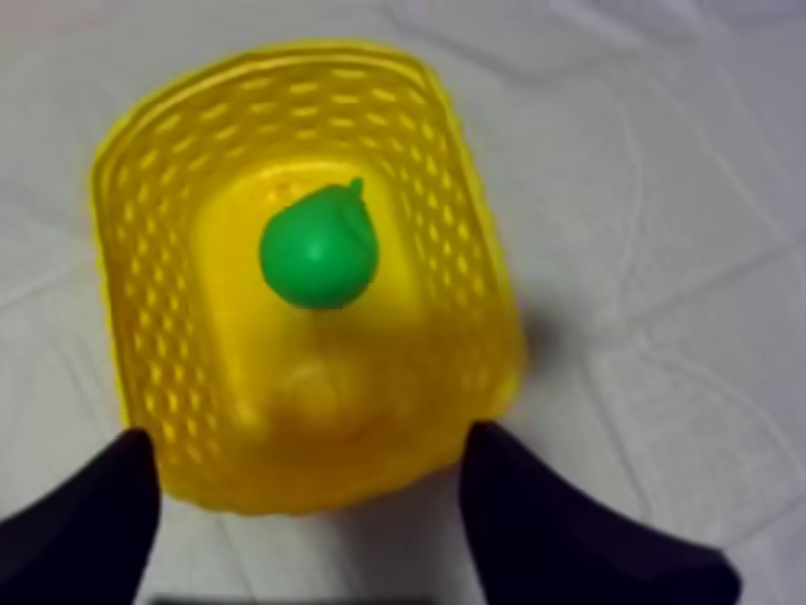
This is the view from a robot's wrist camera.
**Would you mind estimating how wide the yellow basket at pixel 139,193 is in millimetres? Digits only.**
179

